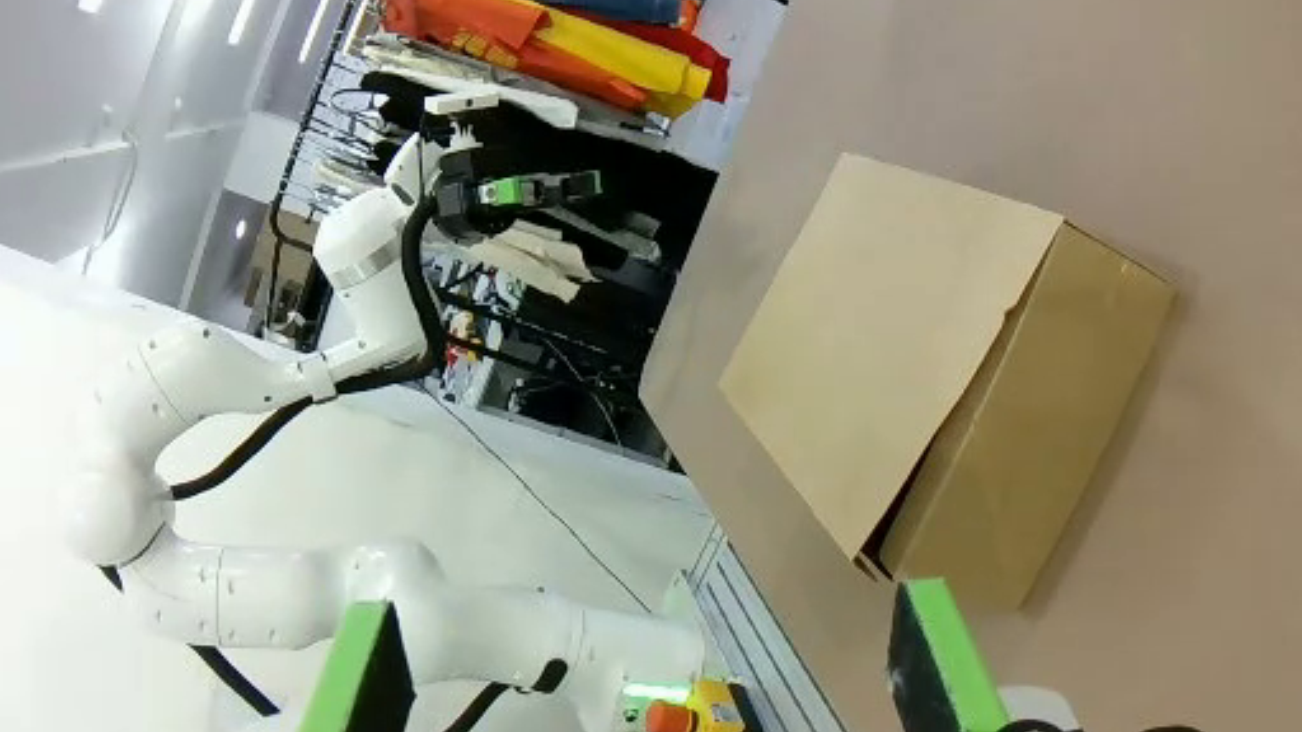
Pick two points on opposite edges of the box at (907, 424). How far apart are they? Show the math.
Real size ≈ 18.4 cm
Edges: (844, 551), (1018, 203)
Apparent size = √((1018 − 844)² + (551 − 203)²) = 389 px
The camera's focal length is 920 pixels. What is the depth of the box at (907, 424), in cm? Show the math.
Depth = focal length × real size ÷ apparent size = 920 × 18.4 ÷ 389 = 43.5 cm
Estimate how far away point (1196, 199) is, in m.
0.391
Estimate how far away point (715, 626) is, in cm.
100.5
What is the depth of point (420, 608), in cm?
88.2
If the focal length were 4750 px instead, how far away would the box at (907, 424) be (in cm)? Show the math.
Depth = focal length × real size ÷ apparent size = 4750 × 18.4 ÷ 389 = 224.7 cm
